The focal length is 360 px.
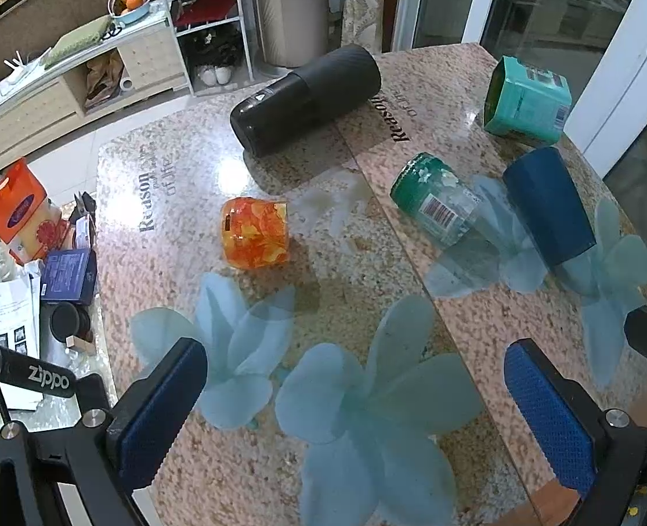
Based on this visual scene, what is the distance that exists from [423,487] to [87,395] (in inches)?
25.40

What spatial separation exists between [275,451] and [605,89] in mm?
907

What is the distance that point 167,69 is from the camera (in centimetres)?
140.8

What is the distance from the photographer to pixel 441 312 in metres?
0.324

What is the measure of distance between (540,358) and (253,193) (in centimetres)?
34.6

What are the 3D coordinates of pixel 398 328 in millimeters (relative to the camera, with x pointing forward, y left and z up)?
(320, -68, -61)

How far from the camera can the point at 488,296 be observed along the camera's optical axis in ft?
1.075

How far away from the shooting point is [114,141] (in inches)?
17.16

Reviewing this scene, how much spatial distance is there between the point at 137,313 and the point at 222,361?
0.356 ft

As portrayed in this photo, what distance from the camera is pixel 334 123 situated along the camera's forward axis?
0.424 metres

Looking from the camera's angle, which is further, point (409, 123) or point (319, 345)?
point (409, 123)

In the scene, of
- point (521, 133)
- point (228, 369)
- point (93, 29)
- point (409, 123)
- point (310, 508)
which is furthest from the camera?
point (93, 29)

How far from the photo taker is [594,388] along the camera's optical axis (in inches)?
10.92

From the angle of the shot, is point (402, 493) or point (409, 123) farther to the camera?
point (409, 123)

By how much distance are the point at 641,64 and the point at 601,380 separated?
2.130ft

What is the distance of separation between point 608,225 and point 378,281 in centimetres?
32.4

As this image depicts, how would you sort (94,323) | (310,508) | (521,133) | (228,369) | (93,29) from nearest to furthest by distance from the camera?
(310,508)
(228,369)
(521,133)
(94,323)
(93,29)

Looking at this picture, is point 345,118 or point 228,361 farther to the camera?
point 345,118

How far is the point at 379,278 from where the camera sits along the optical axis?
13.40 inches

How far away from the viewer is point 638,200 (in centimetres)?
113.5

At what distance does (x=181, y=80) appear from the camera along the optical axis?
1.487m

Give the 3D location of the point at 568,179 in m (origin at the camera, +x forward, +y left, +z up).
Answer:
(0.306, -0.258, 0.086)

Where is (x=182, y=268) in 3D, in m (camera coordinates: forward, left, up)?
(0.352, 0.147, -0.007)
